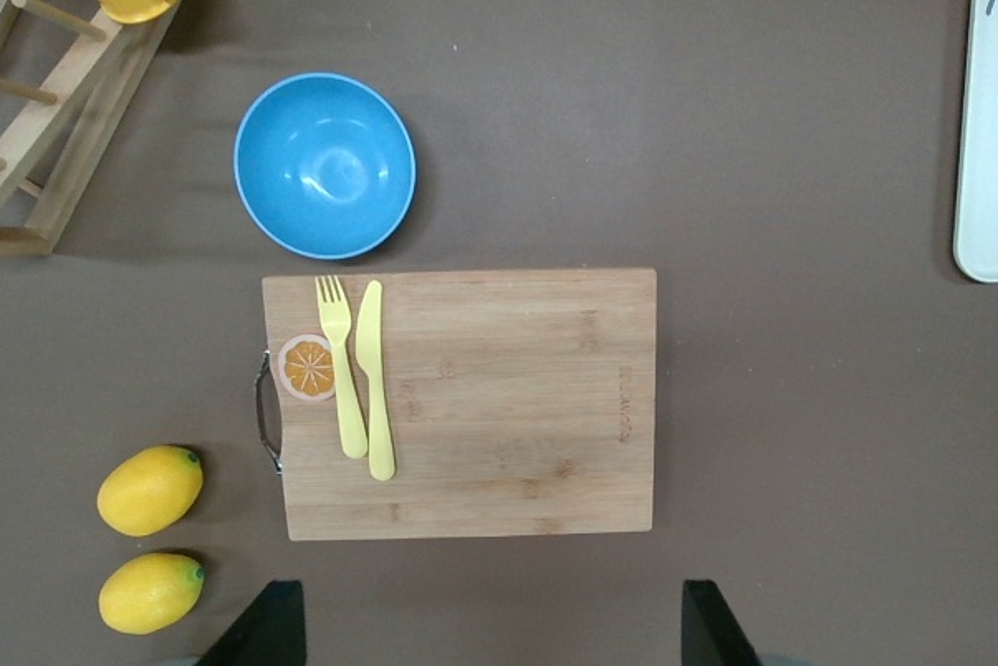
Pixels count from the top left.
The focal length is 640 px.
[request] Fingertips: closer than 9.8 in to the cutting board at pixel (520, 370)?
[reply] No.
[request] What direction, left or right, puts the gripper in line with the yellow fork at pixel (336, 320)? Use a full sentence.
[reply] The yellow fork at pixel (336, 320) is positioned to the gripper's left.
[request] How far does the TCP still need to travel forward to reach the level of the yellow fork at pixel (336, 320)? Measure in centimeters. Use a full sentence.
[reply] Along the gripper's pointing direction, the yellow fork at pixel (336, 320) lies ahead of the fingertips by 37.9 cm.
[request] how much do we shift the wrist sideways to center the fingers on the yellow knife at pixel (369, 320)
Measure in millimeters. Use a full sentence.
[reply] Measured sideways from the fingers, the position of the yellow knife at pixel (369, 320) is 130 mm to the left.
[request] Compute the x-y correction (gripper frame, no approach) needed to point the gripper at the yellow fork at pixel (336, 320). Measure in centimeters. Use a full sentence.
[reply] It's 15.6 cm to the left and 5.5 cm up in the gripper's frame.
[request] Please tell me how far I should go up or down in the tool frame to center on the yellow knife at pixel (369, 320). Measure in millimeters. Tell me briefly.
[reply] Move the gripper 55 mm up.
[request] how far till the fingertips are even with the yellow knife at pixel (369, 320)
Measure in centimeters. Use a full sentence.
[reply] For the fingertips to be even with the yellow knife at pixel (369, 320), the arm must advance 38.3 cm.
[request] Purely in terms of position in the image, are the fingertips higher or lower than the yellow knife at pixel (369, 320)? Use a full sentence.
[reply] The fingertips are lower in the image.
